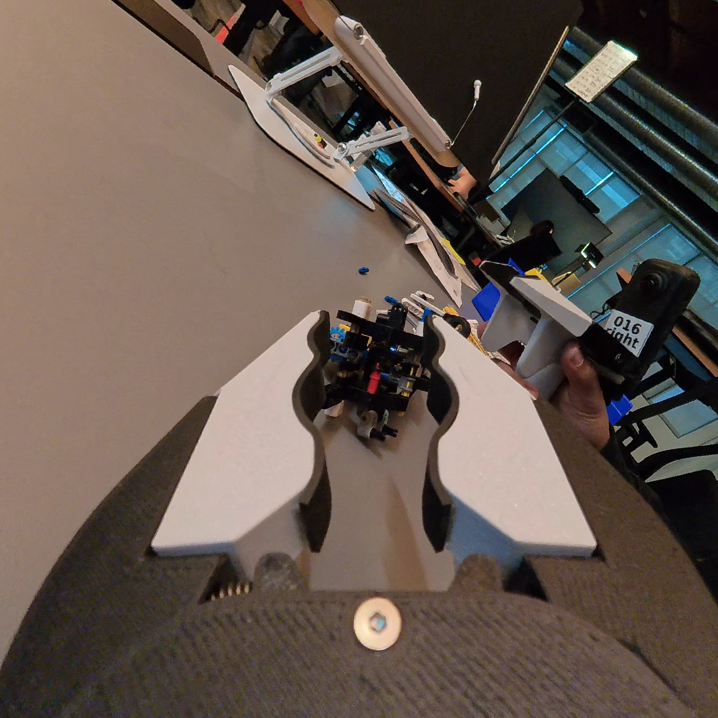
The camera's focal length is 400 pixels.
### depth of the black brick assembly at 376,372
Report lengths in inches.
8.2 inches.

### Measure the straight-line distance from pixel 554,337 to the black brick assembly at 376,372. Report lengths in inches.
5.6 inches.

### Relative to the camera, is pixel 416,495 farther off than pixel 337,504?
Yes.

